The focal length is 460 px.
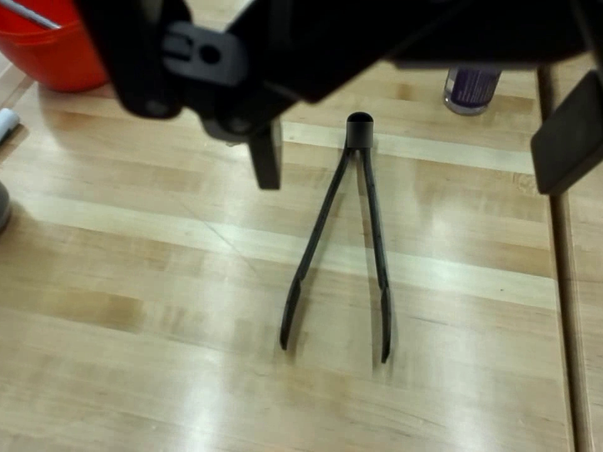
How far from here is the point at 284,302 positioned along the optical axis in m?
0.30

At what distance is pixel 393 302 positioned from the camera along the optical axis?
29.8 centimetres

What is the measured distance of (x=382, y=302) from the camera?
285mm

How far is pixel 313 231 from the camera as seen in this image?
1.023ft

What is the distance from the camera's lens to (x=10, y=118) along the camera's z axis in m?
0.39

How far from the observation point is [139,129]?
385 millimetres

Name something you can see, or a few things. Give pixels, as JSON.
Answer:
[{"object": "purple pump bottle", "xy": [471, 88]}]

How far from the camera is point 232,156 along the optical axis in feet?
1.20

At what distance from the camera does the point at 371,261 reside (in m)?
0.31
